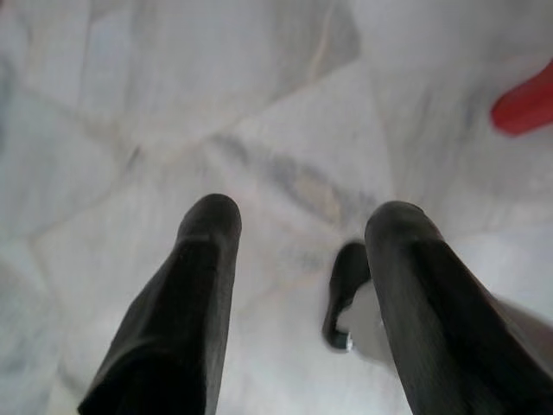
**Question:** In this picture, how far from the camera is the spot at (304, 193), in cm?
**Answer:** I'd estimate 65.1 cm.

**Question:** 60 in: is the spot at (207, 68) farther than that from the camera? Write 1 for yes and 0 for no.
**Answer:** 0

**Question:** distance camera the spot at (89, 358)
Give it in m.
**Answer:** Around 0.667 m.

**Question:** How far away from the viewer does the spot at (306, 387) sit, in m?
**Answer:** I'd say 0.630 m.

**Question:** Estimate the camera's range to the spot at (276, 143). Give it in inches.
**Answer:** About 26.0 in.

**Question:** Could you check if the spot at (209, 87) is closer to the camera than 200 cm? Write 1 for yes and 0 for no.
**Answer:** 1

